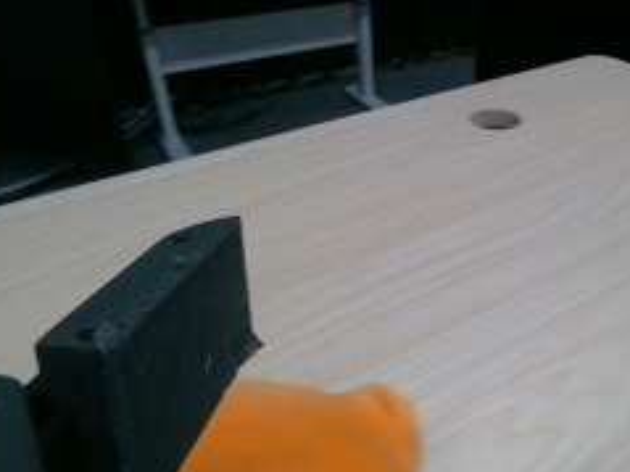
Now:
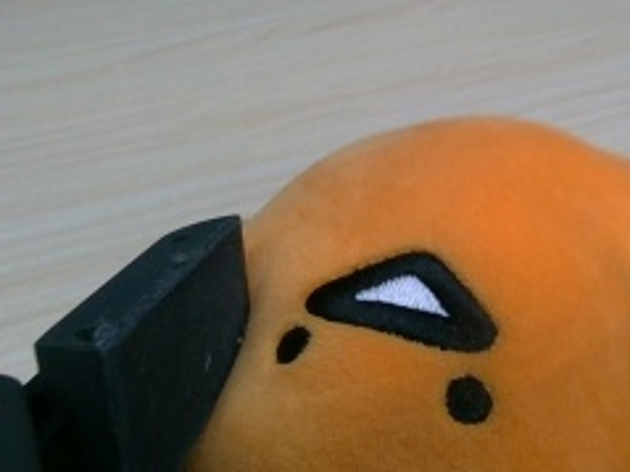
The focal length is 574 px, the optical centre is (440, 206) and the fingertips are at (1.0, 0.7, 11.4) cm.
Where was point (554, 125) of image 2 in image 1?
[374, 310]
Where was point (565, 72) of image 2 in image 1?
[395, 250]
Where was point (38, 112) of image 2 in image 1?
out of view
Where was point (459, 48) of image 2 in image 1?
[302, 241]
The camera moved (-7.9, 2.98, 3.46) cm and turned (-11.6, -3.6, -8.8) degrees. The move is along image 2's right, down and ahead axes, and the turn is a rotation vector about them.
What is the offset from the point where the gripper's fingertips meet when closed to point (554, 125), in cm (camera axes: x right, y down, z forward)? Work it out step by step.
Match in image 1: (374, 310)
Lens distortion: small
Without the rotation = (374, 310) rotated by (11.6, 3.6, 8.8) degrees = (405, 185)
Parallax in x = 405 − 554 = -149 px
Pixels from centre = 405 − 440 = -35 px
Depth = (focal length × move right − pixels from centre × move ahead) ÷ parallax = (574 × (-7.9) − (-35) × 3.46) ÷ (-149) = (-4534.6 − (-121.1)) ÷ (-149) = -4413.5 ÷ (-149) = 29.6 cm
Right of the camera = (x − centre x) × depth ÷ focal length = (554 − 440) × 29.6 ÷ 574 = 5.9 cm
Down from the camera = (y − centre y) × depth ÷ focal length = (125 − 206) × 29.6 ÷ 574 = -4.2 cm
From the fingertips = (right, down, depth) − fingertips = (5.9, -4.2, 29.6) − (1.0, 0.7, 11.4) = (4.9, -4.9, 18.2) cm
Is that point where the fingertips would close? no
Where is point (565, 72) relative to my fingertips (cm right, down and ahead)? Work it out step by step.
Match in image 1: (395, 250)
Lens distortion: small
Without the rotation = (395, 250) rotated by (11.6, 3.6, 8.8) degrees = (434, 129)
Parallax in x = 434 − 565 = -131 px
Pixels from centre = 434 − 440 = -6 px
Depth = (focal length × move right − pixels from centre × move ahead) ÷ parallax = (574 × (-7.9) − (-6) × 3.46) ÷ (-131) = (-4534.6 − (-20.76)) ÷ (-131) = -4513.84 ÷ (-131) = 34.5 cm
Right of the camera = (x − centre x) × depth ÷ focal length = (565 − 440) × 34.5 ÷ 574 = 7.5 cm
Down from the camera = (y − centre y) × depth ÷ focal length = (72 − 206) × 34.5 ÷ 574 = -8.1 cm
From the fingertips = (right, down, depth) − fingertips = (7.5, -8.1, 34.5) − (1.0, 0.7, 11.4) = (6.5, -8.8, 23.1) cm
Is that point where the fingertips would close? no
